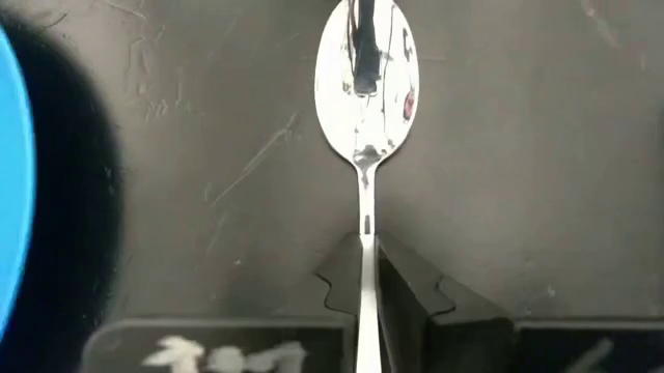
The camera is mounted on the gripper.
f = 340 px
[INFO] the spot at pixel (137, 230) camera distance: 116 mm.
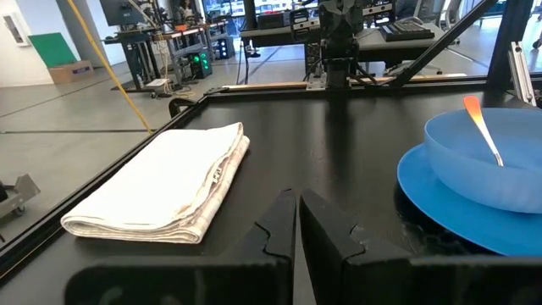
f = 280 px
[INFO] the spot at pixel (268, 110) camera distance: 672 mm.
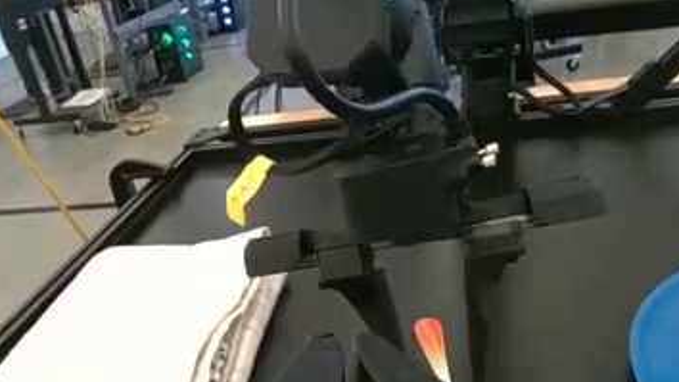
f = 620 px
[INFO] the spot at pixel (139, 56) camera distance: 4679 mm.
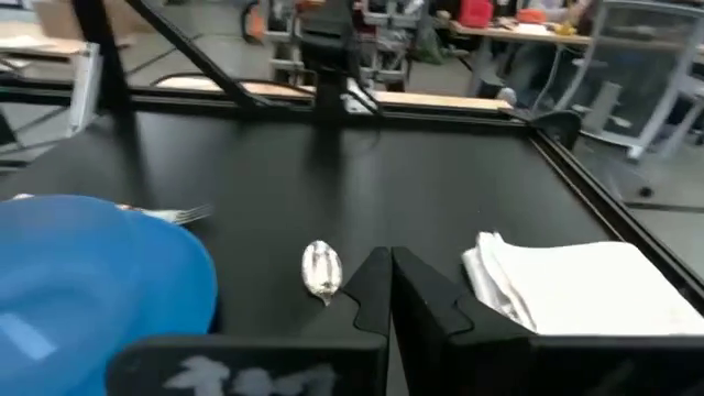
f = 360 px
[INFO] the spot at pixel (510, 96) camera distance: 2251 mm.
